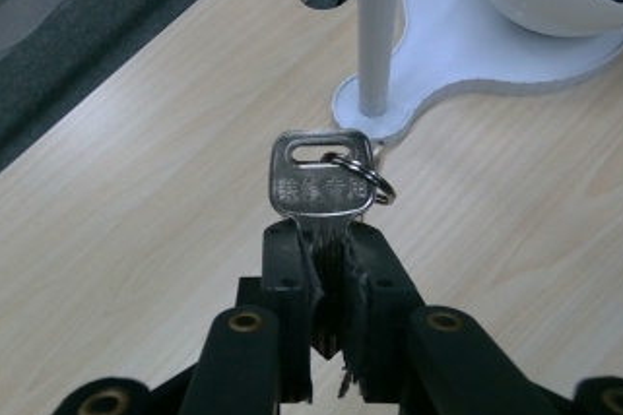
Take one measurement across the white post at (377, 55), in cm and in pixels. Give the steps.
True span ≈ 1.9 cm
Edge pixels: (360, 55), (391, 55)
Span in the image = 391 - 360 = 31 px
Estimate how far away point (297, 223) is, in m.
0.115
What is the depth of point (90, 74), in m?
1.320
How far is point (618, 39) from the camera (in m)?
0.298
